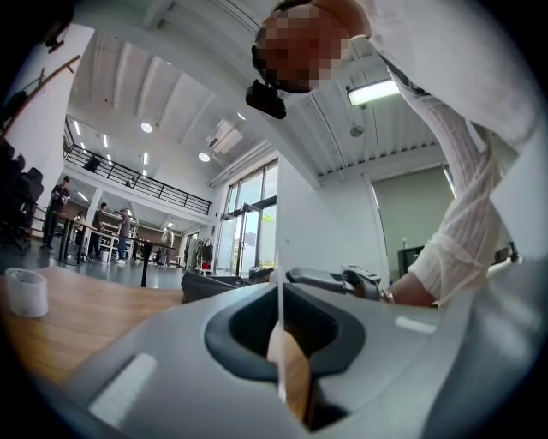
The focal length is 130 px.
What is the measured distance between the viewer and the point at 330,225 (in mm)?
2594

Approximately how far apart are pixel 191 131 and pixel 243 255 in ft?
16.836

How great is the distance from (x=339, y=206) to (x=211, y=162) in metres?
5.978

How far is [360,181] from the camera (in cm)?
244.3

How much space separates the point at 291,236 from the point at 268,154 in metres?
3.178

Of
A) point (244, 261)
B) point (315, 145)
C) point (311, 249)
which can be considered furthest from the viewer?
point (244, 261)

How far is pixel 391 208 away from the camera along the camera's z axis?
2.071m

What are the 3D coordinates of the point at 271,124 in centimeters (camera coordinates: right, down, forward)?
(-7.6, -128.2, 153.2)

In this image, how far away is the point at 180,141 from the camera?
4421 millimetres

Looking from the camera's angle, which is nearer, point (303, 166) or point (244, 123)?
point (303, 166)

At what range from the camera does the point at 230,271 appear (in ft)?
13.682

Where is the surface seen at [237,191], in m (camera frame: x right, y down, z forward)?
(-1.778, -1.237, 5.592)

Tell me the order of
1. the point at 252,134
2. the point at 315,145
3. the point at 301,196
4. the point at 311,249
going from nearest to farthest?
the point at 315,145 → the point at 311,249 → the point at 301,196 → the point at 252,134

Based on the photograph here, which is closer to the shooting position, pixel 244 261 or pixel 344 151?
pixel 344 151

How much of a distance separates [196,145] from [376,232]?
22.506ft

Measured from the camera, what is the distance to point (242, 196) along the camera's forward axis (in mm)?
5344

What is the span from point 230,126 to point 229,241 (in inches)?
165.58

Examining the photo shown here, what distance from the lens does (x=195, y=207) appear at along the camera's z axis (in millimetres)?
5616

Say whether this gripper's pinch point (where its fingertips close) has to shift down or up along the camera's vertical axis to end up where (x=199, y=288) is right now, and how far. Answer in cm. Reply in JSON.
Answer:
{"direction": "down", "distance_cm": 20.1}

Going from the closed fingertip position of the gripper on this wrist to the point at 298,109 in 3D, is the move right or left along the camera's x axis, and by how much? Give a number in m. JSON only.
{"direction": "right", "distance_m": 0.280}

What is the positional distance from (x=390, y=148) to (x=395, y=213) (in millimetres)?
1288

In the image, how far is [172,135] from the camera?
13.502ft

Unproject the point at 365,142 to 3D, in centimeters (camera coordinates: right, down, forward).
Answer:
(158.6, -138.6, 188.6)

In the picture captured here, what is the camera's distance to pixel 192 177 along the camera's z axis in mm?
5430

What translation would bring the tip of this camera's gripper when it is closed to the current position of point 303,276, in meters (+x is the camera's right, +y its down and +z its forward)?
(0.027, 0.024, 0.055)

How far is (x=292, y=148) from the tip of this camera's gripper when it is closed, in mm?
2190

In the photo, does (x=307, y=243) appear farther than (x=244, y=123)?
No
